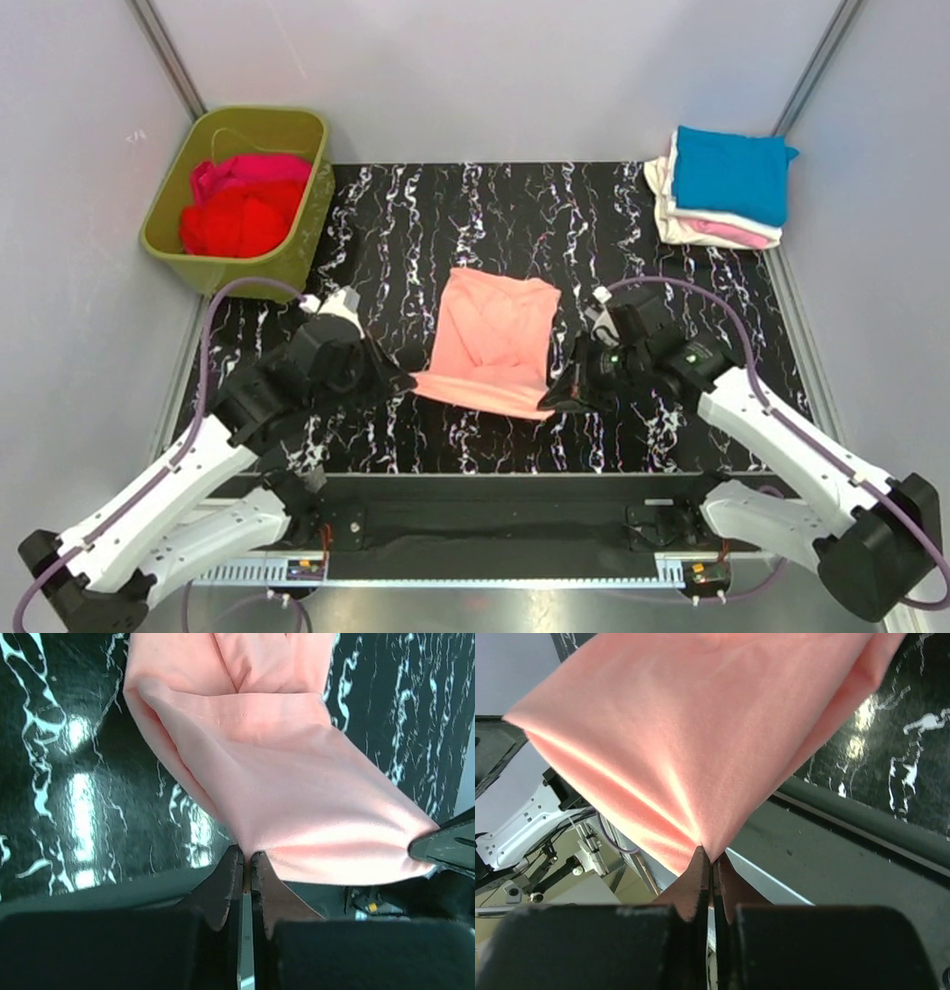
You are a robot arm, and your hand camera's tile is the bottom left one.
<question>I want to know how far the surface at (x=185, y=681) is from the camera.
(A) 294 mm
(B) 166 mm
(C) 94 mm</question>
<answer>A</answer>
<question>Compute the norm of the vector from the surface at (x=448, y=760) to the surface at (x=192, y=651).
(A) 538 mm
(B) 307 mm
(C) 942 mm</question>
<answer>A</answer>
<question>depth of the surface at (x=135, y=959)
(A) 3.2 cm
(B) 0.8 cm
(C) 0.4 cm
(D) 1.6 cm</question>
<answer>A</answer>
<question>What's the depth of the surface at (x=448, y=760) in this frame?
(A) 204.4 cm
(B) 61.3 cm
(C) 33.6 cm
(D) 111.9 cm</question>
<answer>B</answer>
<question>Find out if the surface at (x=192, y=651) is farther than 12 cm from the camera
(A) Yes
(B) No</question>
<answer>A</answer>
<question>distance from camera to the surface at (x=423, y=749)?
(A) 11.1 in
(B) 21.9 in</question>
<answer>B</answer>
